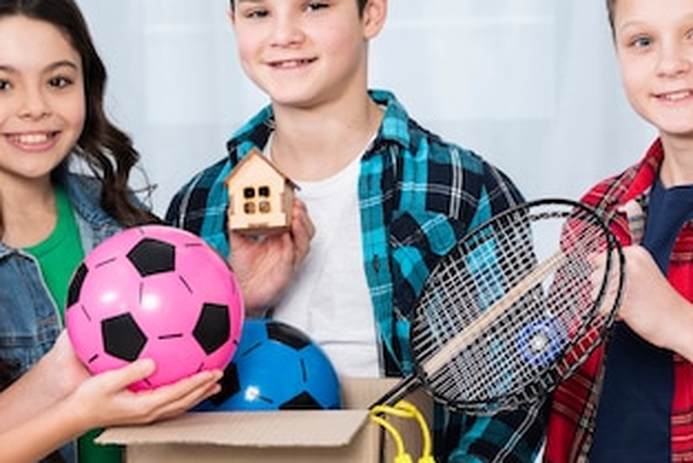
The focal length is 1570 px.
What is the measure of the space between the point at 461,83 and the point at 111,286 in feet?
6.24

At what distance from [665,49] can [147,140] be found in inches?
72.2

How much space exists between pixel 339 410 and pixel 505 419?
0.92 feet

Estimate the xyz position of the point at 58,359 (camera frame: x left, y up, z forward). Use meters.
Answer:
(0.32, -0.14, 1.74)

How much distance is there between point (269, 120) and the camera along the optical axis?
2053mm

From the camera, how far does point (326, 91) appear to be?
6.36ft

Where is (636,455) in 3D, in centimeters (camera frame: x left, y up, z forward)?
(-33, -26, 180)

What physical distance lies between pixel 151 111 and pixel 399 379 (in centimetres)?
176

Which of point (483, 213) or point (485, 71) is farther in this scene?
point (485, 71)

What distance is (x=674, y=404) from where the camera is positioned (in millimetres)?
1763

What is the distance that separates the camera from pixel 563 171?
11.3ft

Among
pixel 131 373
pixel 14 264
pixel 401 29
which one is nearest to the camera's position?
pixel 131 373

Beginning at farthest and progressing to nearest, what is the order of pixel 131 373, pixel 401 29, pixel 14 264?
pixel 401 29 > pixel 14 264 > pixel 131 373

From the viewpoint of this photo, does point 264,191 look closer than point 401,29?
Yes

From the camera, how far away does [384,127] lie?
1963 mm

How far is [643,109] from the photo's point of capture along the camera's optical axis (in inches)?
71.4

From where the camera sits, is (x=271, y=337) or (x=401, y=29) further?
(x=401, y=29)

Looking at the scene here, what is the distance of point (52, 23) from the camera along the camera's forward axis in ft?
6.39

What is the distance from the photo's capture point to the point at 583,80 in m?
3.44

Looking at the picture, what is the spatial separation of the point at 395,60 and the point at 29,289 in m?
1.65

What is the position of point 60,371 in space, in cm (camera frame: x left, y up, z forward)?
(32, -16, 175)

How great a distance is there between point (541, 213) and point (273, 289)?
377 millimetres

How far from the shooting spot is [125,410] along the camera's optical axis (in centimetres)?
162
